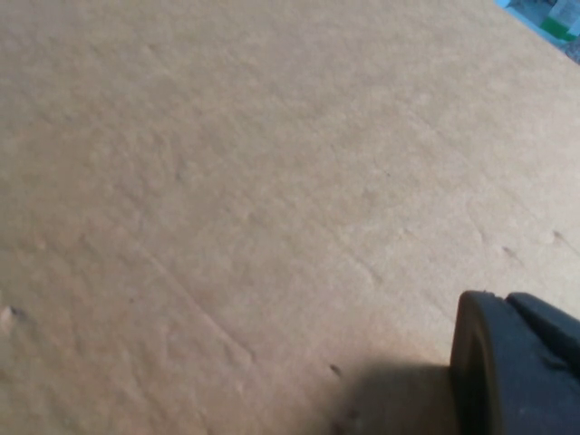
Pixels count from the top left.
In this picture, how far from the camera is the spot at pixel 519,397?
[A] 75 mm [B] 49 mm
A
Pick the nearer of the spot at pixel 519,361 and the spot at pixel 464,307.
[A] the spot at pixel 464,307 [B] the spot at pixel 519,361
B
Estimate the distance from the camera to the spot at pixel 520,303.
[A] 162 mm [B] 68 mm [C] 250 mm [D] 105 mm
D
